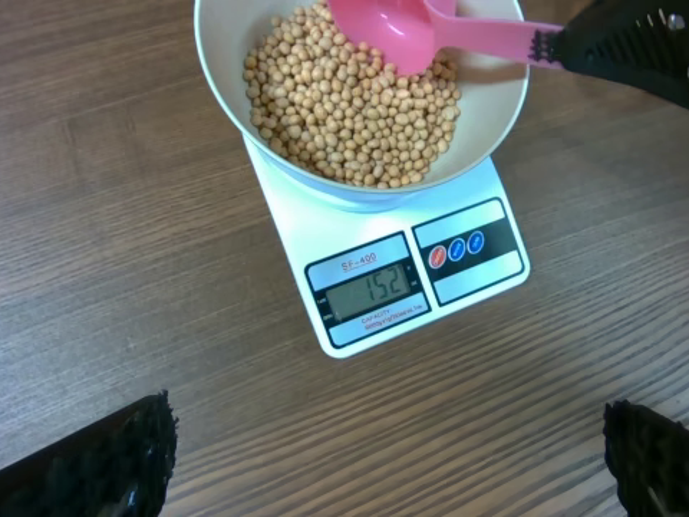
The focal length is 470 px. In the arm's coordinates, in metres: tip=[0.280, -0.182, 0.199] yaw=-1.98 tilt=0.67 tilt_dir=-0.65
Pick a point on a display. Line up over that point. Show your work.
Display: at (382, 286)
Spot straight below the gripper: (339, 374)
Error right in the image ≈ 0.025 m
Error up in the image ≈ 0.056 m
Image right, in the arm's axes = (cos(yaw), sin(yaw)) = (cos(-1.98), sin(-1.98)) = (-0.398, -0.917)
Image up, in the arm's axes = (-sin(yaw), cos(yaw)) = (0.917, -0.398)
Move = error right × image right + error up × image up = 0.025 × (-0.398, -0.917) + 0.056 × (0.917, -0.398) = (0.041, -0.045) m
New position = tip + move = (0.280, -0.182) + (0.041, -0.045) = (0.321, -0.227) m
Length of the move = √(0.041² + (-0.045)²) = 0.061 m
Lined up before the move (within 0.02 m)? 0.061 ≥ 0.02, so no
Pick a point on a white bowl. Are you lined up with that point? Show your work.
White bowl: at (230, 20)
Spot straight below the gripper: (339, 374)
Error right in the image ≈ -0.068 m
Error up in the image ≈ 0.185 m
Image right, in the arm's axes = (cos(yaw), sin(yaw)) = (cos(-1.98), sin(-1.98)) = (-0.398, -0.917)
Image up, in the arm's axes = (-sin(yaw), cos(yaw)) = (0.917, -0.398)
Move = error right × image right + error up × image up = -0.068 × (-0.398, -0.917) + 0.185 × (0.917, -0.398) = (0.197, -0.011) m
New position = tip + move = (0.280, -0.182) + (0.197, -0.011) = (0.477, -0.193) m
Length of the move = √(0.197² + (-0.011)²) = 0.197 m
Lined up (within 0.02 m)? 0.197 ≥ 0.02, so no
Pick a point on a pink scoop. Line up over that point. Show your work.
Pink scoop: at (411, 28)
Spot straight below the gripper: (339, 374)
Error right in the image ≈ 0.031 m
Error up in the image ≈ 0.199 m
Image right, in the arm's axes = (cos(yaw), sin(yaw)) = (cos(-1.98), sin(-1.98)) = (-0.398, -0.917)
Image up, in the arm's axes = (-sin(yaw), cos(yaw)) = (0.917, -0.398)
Move = error right × image right + error up × image up = 0.031 × (-0.398, -0.917) + 0.199 × (0.917, -0.398) = (0.170, -0.108) m
New position = tip + move = (0.280, -0.182) + (0.170, -0.108) = (0.450, -0.290) m
Length of the move = √(0.170² + (-0.108)²) = 0.201 m
Lined up before the move (within 0.02 m)? 0.201 ≥ 0.02, so no
